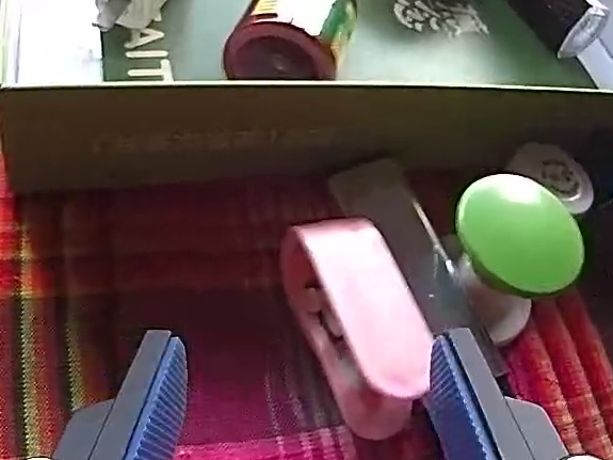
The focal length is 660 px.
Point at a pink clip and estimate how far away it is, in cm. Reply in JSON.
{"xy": [349, 297], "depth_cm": 13.4}
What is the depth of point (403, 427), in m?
0.137
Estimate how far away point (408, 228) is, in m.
0.164
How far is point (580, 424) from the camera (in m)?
0.152
